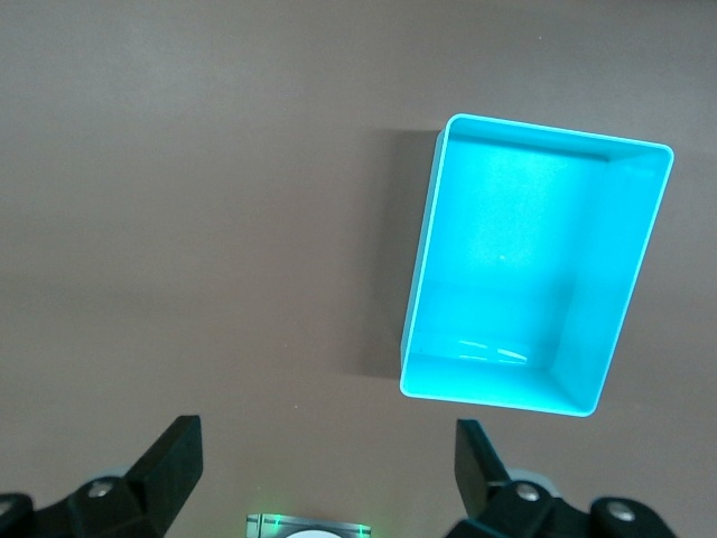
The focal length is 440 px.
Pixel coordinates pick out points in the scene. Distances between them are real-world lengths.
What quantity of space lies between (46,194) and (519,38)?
2.016 feet

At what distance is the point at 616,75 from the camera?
519mm

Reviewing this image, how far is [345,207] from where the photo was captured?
0.555 meters

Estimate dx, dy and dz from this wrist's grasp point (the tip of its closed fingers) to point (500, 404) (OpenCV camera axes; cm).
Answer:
(17.6, 9.9, 35.0)

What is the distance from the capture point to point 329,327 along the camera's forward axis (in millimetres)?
596

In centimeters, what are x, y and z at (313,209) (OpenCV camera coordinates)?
(-6.1, -7.9, 55.5)

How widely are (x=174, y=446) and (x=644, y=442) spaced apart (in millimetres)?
740

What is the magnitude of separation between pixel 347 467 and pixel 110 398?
1.186 feet

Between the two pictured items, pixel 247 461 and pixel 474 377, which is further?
pixel 247 461

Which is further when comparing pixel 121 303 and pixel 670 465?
pixel 670 465

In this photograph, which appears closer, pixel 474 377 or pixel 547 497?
pixel 547 497

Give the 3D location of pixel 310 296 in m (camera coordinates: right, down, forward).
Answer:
(-0.067, 0.035, 0.585)

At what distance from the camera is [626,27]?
0.506 metres

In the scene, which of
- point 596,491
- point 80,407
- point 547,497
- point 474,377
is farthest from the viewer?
point 596,491

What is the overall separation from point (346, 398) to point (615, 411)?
0.397 m

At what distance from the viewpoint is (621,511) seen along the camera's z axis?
9.4cm

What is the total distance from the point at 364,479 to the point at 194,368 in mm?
305

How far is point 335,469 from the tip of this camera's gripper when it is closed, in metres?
0.547

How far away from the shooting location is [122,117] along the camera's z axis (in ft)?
1.719

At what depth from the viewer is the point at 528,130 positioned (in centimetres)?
45.1

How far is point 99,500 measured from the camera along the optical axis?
10.1 centimetres

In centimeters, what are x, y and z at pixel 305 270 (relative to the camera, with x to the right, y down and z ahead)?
(-7.4, 0.0, 57.5)

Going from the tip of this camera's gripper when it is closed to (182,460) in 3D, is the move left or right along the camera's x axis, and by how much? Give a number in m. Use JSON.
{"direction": "left", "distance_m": 0.045}

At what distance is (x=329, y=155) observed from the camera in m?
0.539

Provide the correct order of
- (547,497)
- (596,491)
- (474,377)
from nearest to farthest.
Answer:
(547,497) → (474,377) → (596,491)

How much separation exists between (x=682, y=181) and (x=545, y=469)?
45.2cm

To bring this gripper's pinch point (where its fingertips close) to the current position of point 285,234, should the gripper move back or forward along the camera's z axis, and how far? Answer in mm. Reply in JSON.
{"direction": "forward", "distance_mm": 399}
